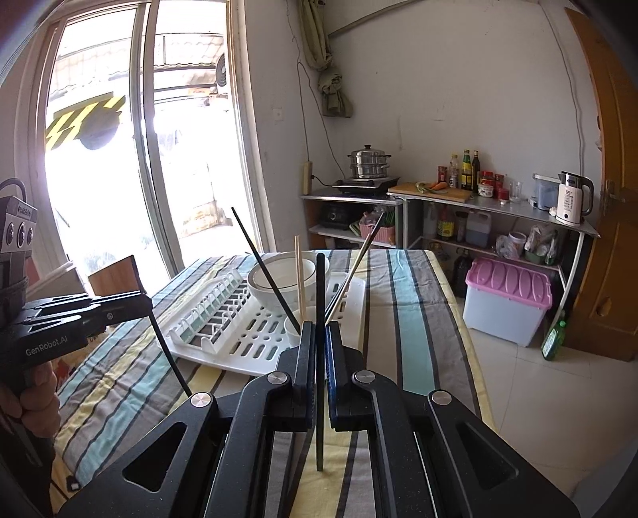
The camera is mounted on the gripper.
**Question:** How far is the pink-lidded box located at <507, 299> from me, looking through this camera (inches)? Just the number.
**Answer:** 37.7

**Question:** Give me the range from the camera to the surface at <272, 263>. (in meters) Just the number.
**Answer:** 0.493

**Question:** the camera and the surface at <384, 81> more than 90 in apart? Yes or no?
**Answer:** no

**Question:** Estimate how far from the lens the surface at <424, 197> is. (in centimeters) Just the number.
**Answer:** 112.6

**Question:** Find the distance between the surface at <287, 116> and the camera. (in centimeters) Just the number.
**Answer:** 140.0

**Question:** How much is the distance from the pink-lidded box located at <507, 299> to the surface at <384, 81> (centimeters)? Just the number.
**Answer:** 161.8

